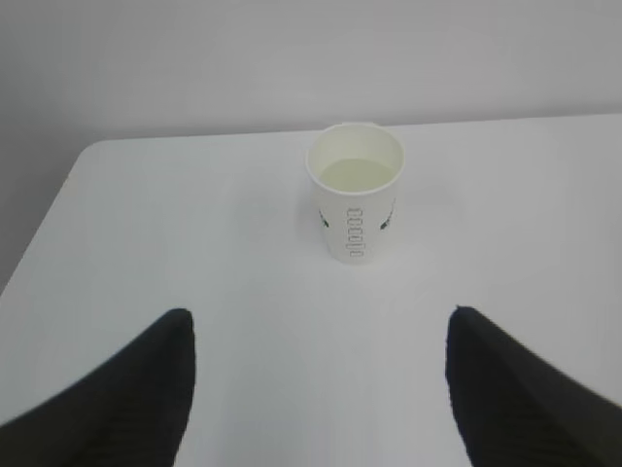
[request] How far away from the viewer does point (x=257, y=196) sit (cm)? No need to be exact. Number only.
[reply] 53
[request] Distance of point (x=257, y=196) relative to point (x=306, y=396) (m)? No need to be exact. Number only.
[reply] 0.23
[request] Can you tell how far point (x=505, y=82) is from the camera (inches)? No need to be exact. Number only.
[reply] 23
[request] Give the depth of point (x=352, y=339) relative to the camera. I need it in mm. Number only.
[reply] 407
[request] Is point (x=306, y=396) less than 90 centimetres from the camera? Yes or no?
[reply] Yes
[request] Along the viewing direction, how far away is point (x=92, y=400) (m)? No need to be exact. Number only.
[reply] 0.08
